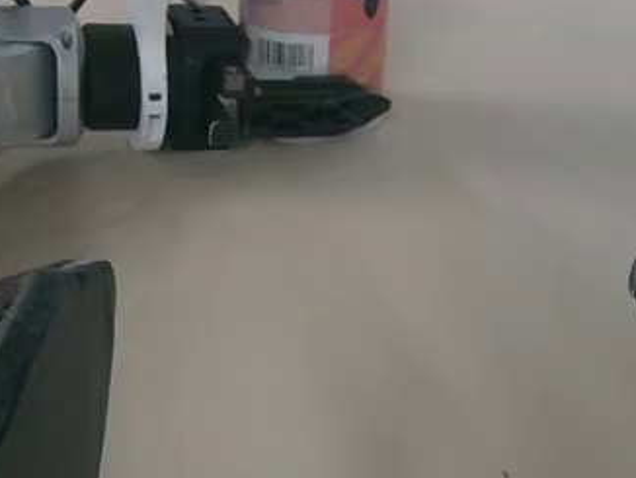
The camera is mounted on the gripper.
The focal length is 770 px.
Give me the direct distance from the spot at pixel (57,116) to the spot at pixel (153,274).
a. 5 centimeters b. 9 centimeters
b
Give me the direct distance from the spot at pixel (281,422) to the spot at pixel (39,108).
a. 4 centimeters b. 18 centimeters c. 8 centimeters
b
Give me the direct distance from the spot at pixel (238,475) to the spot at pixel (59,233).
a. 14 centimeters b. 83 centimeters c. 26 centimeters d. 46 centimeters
a
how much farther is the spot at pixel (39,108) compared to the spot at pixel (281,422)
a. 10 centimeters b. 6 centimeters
a
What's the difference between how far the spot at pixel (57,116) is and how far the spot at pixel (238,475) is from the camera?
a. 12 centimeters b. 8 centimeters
a
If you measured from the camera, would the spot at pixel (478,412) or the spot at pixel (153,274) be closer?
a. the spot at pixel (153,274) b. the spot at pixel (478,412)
b
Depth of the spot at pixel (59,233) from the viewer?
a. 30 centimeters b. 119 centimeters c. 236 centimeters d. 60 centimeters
a
